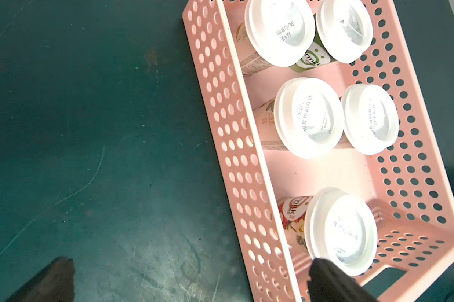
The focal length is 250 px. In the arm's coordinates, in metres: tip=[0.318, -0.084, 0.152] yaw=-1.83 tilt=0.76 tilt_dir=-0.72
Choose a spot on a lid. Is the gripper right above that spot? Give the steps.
Lid: at (280, 25)
Going straight down, the gripper lands at: (131, 223)
Gap right in the picture ≈ 0.117 m
Gap up in the picture ≈ 0.168 m
Picture right, in the arm's axes = (cos(yaw), sin(yaw)) = (cos(-1.83), sin(-1.83)) = (-0.256, -0.967)
Picture up, in the arm's axes = (-sin(yaw), cos(yaw)) = (0.967, -0.256)
Move = gap right * picture right + gap up * picture up = 0.117 * (-0.256, -0.967) + 0.168 * (0.967, -0.256) = (0.133, -0.156) m
Goal = tip + move = (0.318, -0.084) + (0.133, -0.156) = (0.451, -0.240) m
Length of the move = sqrt(0.133^2 + (-0.156)^2) = 0.205 m
Lined up (within 0.02 m)? 0.205 >= 0.02, so no
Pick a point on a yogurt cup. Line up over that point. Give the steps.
Yogurt cup: at (329, 225)
Going straight down, the gripper lands at: (131, 223)
Gap right in the picture ≈ 0.152 m
Gap up in the picture ≈ -0.001 m
Picture right, in the arm's axes = (cos(yaw), sin(yaw)) = (cos(-1.83), sin(-1.83)) = (-0.256, -0.967)
Picture up, in the arm's axes = (-sin(yaw), cos(yaw)) = (0.967, -0.256)
Move = gap right * picture right + gap up * picture up = 0.152 * (-0.256, -0.967) + (-0.001) * (0.967, -0.256) = (-0.040, -0.147) m
Goal = tip + move = (0.318, -0.084) + (-0.040, -0.147) = (0.278, -0.231) m
Length of the move = sqrt((-0.040)^2 + (-0.147)^2) = 0.152 m
Lined up already (within 0.02 m)? 0.152 >= 0.02, so no
